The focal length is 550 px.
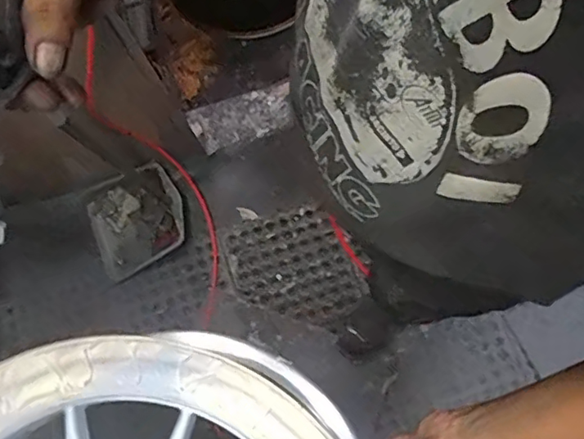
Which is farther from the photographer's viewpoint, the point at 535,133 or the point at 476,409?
the point at 476,409

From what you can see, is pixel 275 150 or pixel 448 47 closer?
pixel 448 47

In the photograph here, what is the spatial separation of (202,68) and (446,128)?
129.1cm

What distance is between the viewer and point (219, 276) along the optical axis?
1410 millimetres

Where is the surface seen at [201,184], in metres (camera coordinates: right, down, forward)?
(-0.240, -0.092, 1.465)

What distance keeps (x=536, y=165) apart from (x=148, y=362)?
319 millimetres

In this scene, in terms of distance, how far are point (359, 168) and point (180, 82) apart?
3.965 feet

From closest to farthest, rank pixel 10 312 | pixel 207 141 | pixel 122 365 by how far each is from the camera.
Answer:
pixel 122 365
pixel 10 312
pixel 207 141

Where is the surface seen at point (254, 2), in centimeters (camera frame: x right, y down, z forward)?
(-10.0, -58.2, 148.2)

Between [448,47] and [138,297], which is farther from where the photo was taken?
[138,297]

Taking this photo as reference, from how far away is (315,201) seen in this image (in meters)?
1.423

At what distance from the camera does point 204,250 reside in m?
1.437

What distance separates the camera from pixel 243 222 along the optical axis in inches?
56.86

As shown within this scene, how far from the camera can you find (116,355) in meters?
0.436

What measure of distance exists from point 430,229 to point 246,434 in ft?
0.700

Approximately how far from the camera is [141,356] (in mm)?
435

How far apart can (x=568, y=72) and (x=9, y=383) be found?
442 millimetres

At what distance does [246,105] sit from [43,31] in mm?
1263

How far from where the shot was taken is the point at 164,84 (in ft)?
4.836

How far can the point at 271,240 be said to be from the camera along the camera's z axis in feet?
4.657

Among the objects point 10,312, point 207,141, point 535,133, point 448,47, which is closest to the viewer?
point 535,133

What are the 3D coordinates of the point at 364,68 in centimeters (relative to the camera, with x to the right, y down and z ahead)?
(4.4, -9.2, 33.7)

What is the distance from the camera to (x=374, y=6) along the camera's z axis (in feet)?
1.004
